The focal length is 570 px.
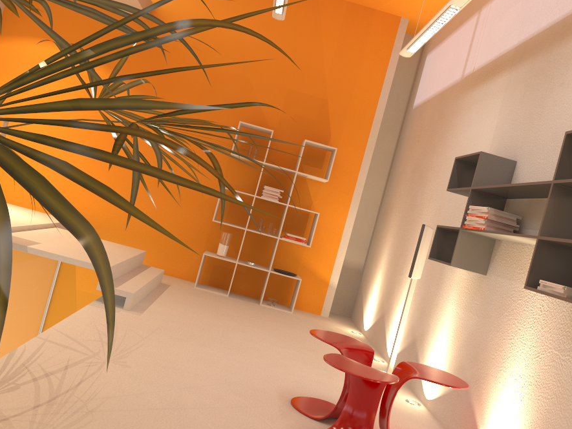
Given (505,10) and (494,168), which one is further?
(505,10)

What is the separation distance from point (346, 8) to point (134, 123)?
5.97 meters

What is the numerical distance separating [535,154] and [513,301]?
37.1 inches

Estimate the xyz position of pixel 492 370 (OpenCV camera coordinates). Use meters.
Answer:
(1.22, 0.92, 3.40)

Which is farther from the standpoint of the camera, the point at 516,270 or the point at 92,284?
the point at 92,284

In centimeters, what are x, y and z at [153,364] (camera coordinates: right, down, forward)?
(-81, 92, 352)

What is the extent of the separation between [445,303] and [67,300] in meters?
4.63

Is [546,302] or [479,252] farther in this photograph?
[479,252]

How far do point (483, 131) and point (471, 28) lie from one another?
1594 millimetres

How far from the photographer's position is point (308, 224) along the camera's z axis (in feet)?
23.2

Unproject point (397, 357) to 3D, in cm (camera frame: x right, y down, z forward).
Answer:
(101, 129, 517)

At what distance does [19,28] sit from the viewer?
6.84 meters

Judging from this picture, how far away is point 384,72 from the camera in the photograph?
7107 millimetres

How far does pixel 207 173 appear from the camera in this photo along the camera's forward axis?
23.0 ft

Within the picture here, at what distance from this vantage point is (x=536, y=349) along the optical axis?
3.00m

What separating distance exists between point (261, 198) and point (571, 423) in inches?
180

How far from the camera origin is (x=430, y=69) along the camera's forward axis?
6.82m

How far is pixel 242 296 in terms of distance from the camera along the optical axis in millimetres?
6976

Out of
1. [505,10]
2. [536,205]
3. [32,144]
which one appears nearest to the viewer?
[536,205]

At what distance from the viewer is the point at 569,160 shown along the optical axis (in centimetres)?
277

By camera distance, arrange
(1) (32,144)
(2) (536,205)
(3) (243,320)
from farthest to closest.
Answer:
(1) (32,144), (3) (243,320), (2) (536,205)

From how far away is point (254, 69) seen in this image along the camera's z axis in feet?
23.0

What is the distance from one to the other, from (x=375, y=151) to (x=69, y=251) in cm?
423
